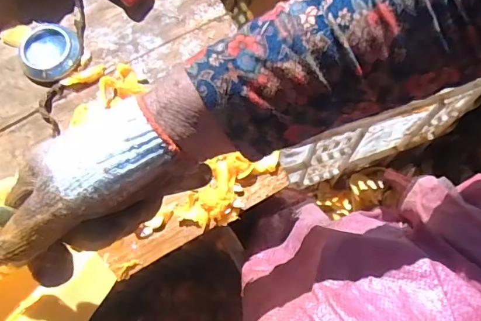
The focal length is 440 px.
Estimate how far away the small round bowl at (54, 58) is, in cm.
43.6
